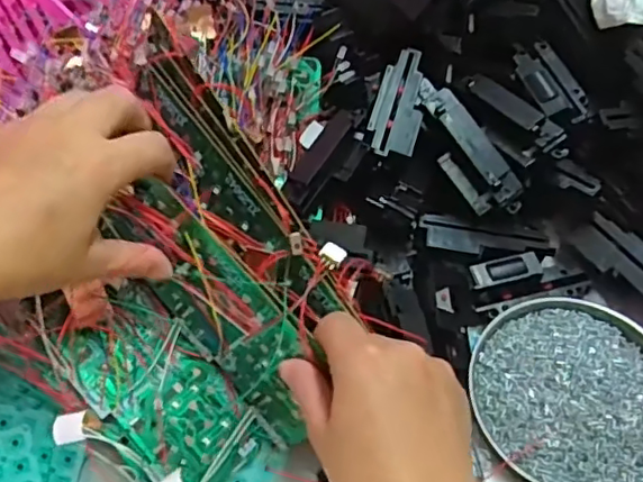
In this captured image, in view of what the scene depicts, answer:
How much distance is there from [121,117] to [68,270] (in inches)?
3.39

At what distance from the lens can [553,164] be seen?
487 millimetres

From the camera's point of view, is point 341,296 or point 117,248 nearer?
point 117,248

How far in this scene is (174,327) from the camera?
0.42 m

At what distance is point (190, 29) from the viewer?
1.726 ft

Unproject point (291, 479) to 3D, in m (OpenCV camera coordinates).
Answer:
(-0.019, 0.149, 0.416)

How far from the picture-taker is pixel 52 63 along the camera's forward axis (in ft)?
1.59

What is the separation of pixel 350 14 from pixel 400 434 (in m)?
0.36

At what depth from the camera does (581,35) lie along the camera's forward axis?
0.51 m

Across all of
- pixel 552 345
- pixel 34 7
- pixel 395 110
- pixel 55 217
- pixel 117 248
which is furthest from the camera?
pixel 34 7

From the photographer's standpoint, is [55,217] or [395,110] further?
[395,110]

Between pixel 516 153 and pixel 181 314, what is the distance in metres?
0.26

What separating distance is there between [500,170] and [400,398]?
223 mm

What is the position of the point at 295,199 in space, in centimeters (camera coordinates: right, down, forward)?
(-1.9, -3.0, 47.6)

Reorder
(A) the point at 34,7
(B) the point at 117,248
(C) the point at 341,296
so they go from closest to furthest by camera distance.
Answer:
(B) the point at 117,248
(C) the point at 341,296
(A) the point at 34,7

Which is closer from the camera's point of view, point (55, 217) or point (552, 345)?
point (55, 217)

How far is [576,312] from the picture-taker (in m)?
0.47

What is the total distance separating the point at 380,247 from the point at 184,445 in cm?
20.2

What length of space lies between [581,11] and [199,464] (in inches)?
16.68

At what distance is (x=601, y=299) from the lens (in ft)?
1.63

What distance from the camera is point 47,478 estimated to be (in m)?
0.40

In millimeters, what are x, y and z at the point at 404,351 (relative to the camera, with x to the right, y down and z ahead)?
(41, 54, 327)

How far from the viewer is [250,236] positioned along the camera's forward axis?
40.8 cm
